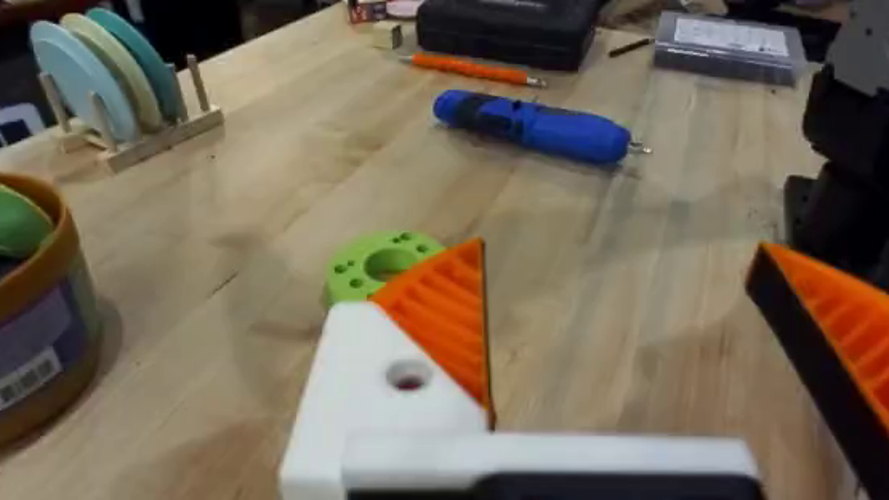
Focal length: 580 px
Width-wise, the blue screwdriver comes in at 4.6cm.
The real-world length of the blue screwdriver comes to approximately 22.0cm.
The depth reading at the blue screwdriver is 56.9cm.
